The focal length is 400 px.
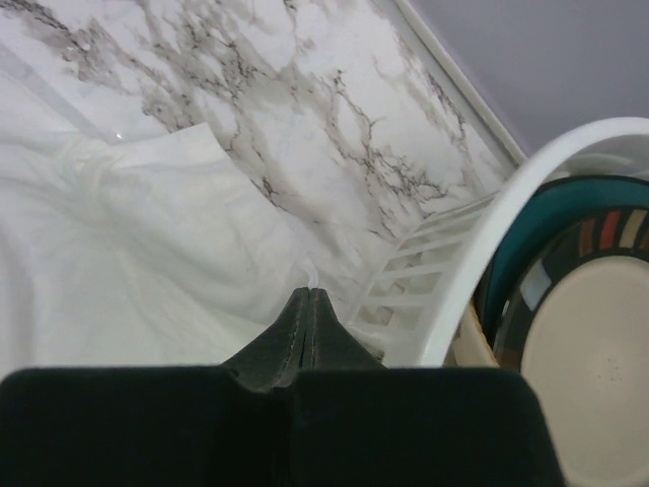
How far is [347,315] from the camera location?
330 mm

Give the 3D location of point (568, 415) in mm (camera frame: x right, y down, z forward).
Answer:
(156, 110, 255)

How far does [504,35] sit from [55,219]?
0.390 metres

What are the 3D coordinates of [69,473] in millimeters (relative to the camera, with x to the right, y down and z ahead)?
(-19, 17, 29)

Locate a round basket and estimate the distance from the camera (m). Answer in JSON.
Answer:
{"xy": [488, 232], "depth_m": 0.186}

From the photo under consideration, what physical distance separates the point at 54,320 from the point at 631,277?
0.389 m

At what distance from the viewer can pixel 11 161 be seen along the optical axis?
257 millimetres

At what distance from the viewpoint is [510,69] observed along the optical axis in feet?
1.213

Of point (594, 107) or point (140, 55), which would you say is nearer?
point (140, 55)

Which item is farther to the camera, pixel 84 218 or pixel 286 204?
pixel 286 204

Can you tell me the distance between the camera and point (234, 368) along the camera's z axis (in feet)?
0.253

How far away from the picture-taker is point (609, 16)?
29.1 cm

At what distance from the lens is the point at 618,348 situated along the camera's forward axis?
268mm

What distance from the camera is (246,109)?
0.315 m

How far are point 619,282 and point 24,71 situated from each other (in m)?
0.426

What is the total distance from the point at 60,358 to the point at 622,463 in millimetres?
378

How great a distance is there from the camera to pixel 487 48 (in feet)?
1.215

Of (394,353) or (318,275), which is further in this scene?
(318,275)
